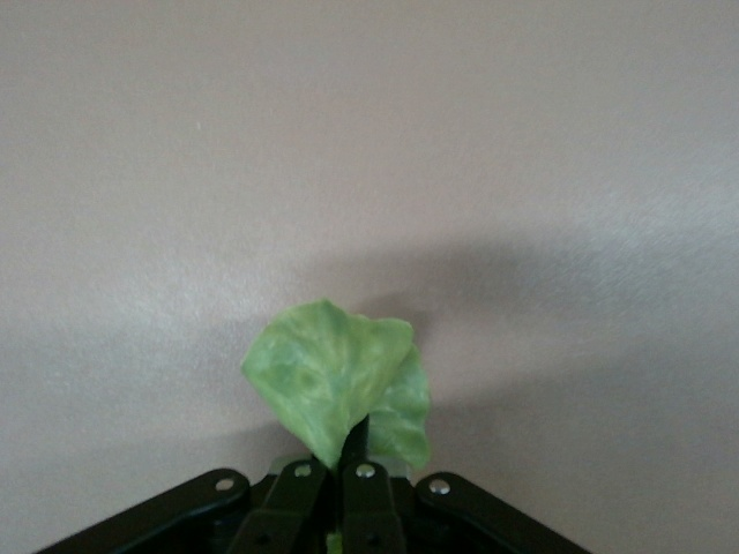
The breadth of the lettuce is about 2.2 inches.
